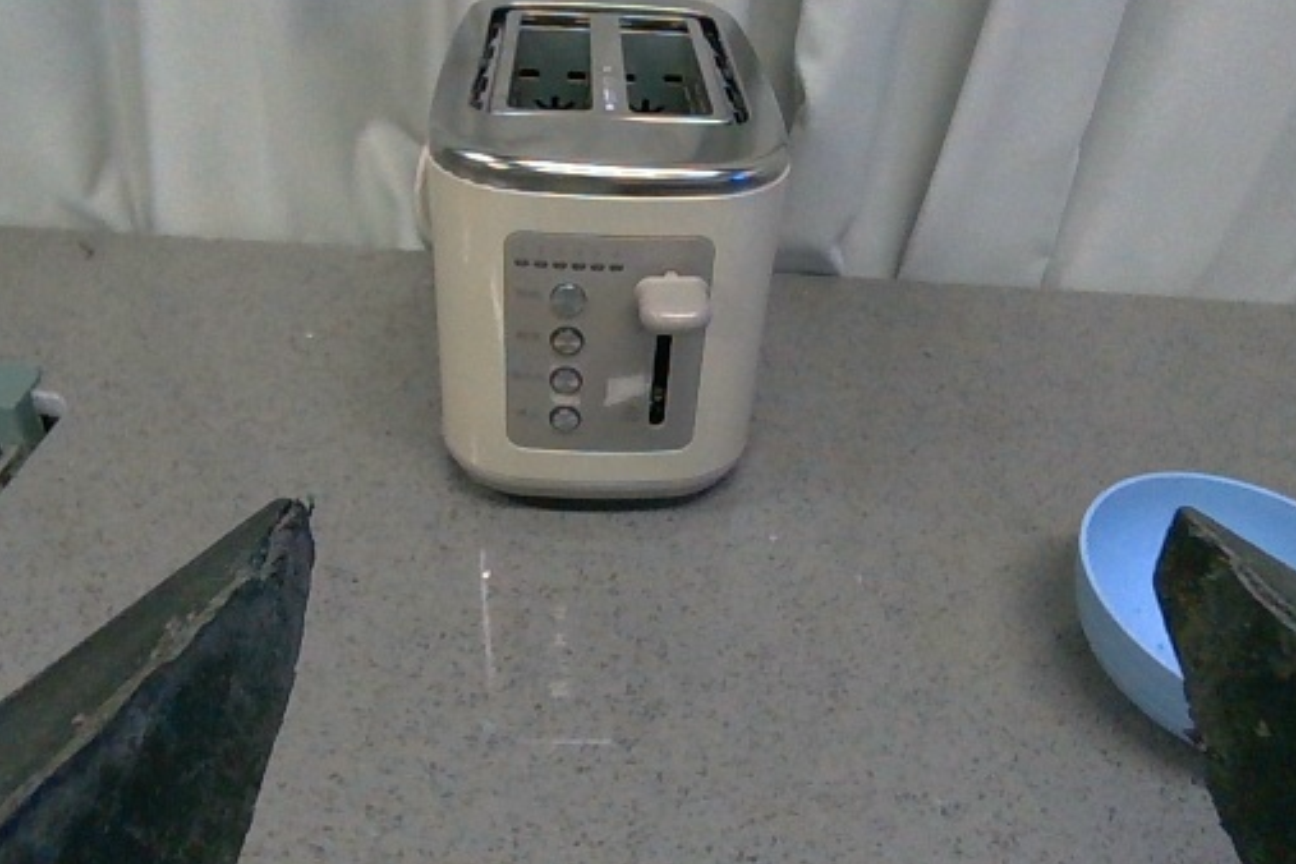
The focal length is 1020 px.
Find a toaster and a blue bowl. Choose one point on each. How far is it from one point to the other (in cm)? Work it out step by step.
Toaster: pixel (607, 162), depth ≈ 39.3 cm
Blue bowl: pixel (1128, 520), depth ≈ 45.0 cm
Difference in the image plane ≈ 27.3 cm
Depth difference = 45.0 - 39.3 = 5.7 cm
Total distance = √(difference in the image plane² + depth difference²) = √(27.3² + 5.7²) = 27.9 cm
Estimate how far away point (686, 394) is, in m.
0.450
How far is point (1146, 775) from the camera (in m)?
0.389
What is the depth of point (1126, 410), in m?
0.602
